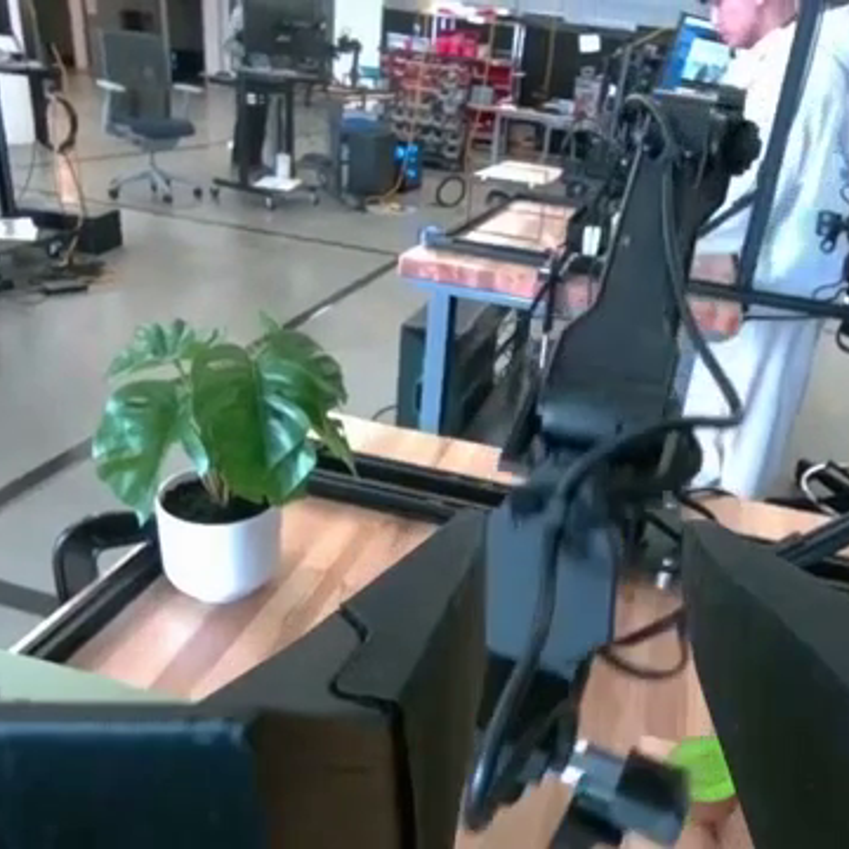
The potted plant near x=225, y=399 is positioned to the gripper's left.
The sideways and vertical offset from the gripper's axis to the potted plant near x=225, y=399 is 203 mm to the left and 96 mm down.
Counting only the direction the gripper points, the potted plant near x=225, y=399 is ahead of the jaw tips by 381 mm.
